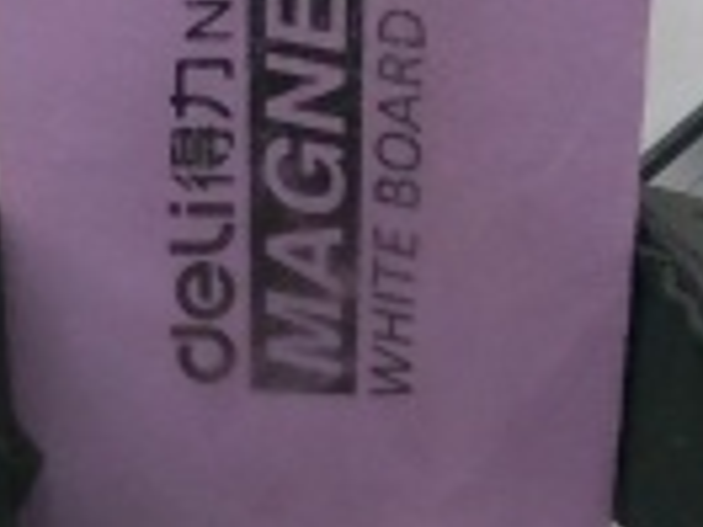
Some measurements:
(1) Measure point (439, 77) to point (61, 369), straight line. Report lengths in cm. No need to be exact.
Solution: 4 cm
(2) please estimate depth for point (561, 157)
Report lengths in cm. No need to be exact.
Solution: 10 cm
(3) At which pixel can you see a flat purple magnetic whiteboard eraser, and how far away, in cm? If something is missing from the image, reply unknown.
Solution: (311, 220), 10 cm
